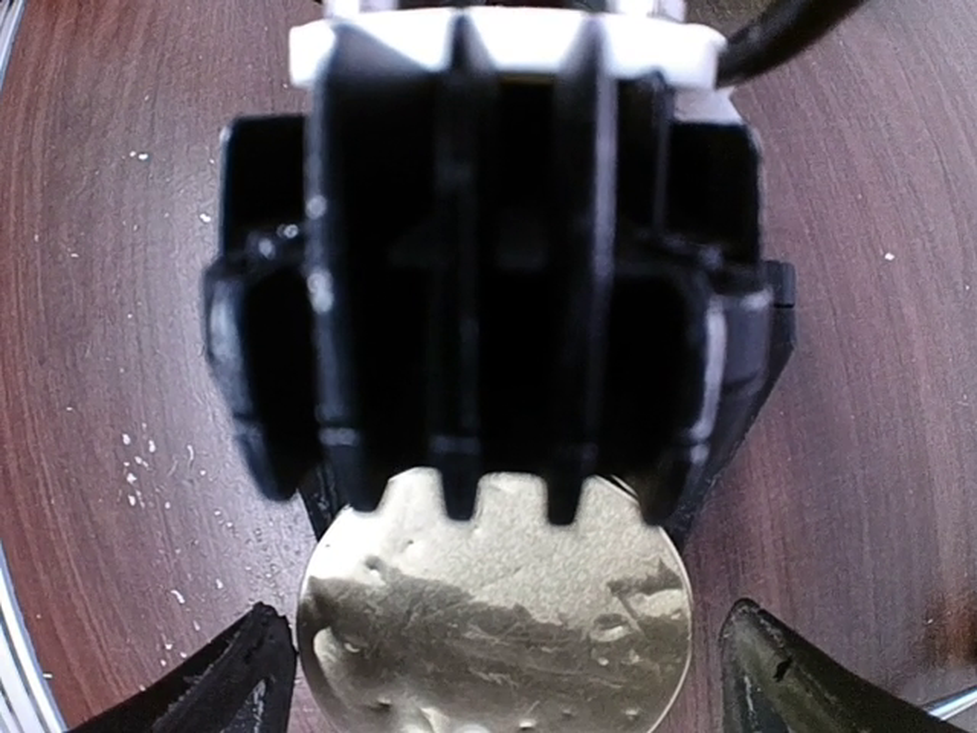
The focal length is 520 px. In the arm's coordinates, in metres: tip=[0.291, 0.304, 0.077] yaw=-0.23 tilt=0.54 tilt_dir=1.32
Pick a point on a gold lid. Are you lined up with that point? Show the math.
Gold lid: at (504, 622)
Going straight down, the gripper lands at: (504, 640)
Gap right in the image ≈ 0.000 m
Gap up in the image ≈ 0.005 m
Image right, in the arm's axes = (cos(yaw), sin(yaw)) = (cos(-0.23), sin(-0.23)) = (0.974, -0.228)
Image up, in the arm's axes = (-sin(yaw), cos(yaw)) = (0.228, 0.974)
Move = gap right × image right + gap up × image up = 0.000 × (0.974, -0.228) + 0.005 × (0.228, 0.974) = (0.001, 0.005) m
Goal = tip + move = (0.291, 0.304) + (0.001, 0.005) = (0.292, 0.309) m
Length of the move = √(0.001² + 0.005²) = 0.005 m
Lined up (within 0.02 m)? 0.005 < 0.02, so yes
